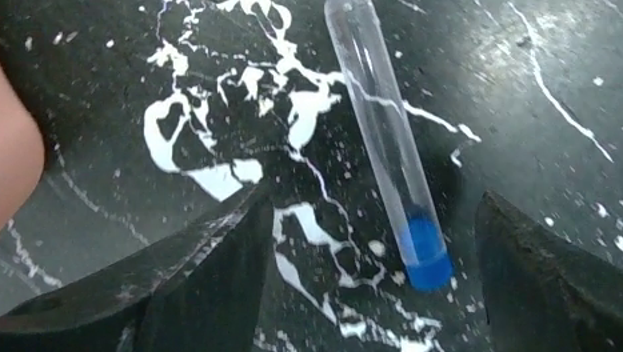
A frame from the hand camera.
**Say whether pixel (x=208, y=308) sits closer to the lens than pixel (x=594, y=120) does.**
Yep.

**What's the spatial distance between pixel (x=302, y=139) and pixel (x=208, y=308)?**
6.6 cm.

**Give me the depth of pixel (x=579, y=328).**
7.0 cm.

**Camera distance of pixel (x=443, y=87)?**
15.1 cm.

**Please determine how far apart pixel (x=443, y=87) and pixel (x=462, y=106) are.**
0.7 cm.

